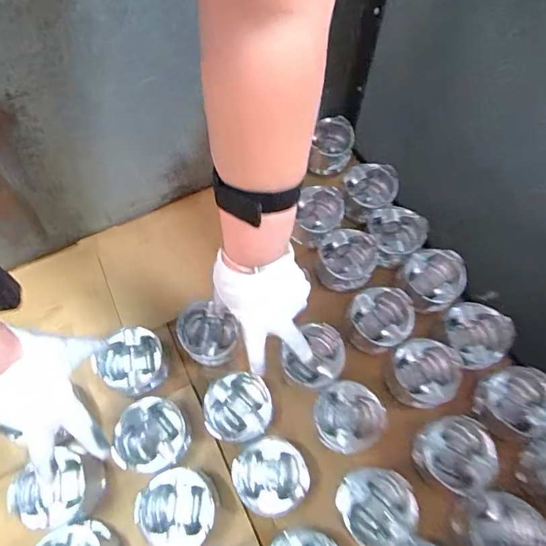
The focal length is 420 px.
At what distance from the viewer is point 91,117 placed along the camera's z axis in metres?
0.54

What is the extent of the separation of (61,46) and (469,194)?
54.2cm

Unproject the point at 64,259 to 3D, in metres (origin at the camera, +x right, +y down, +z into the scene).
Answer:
(-0.333, -0.021, 0.674)

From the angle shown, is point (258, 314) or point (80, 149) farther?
point (80, 149)

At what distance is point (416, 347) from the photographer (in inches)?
22.57

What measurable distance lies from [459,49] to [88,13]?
429 mm

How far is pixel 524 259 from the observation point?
56.6 cm

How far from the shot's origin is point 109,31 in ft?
1.49

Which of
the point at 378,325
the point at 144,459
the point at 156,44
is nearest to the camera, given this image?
the point at 156,44

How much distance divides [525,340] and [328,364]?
0.936 feet

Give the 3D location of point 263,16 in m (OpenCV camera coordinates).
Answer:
(-0.005, -0.144, 0.236)

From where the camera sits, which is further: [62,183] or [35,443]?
[62,183]

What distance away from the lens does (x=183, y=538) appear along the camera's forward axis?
0.48 m

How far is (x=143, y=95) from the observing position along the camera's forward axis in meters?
0.55

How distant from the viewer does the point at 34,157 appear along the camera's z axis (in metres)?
0.54

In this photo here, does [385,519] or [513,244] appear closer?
[385,519]

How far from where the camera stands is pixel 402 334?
0.59 m

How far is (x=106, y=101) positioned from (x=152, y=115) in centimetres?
6.6

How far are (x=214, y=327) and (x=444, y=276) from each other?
35.1 cm

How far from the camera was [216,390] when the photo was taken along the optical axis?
1.782ft

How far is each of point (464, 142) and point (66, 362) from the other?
1.821 feet

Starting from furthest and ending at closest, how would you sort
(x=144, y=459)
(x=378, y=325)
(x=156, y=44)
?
(x=378, y=325) → (x=144, y=459) → (x=156, y=44)

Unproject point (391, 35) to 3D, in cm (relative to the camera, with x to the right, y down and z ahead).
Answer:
(16.2, -32.5, 57.8)
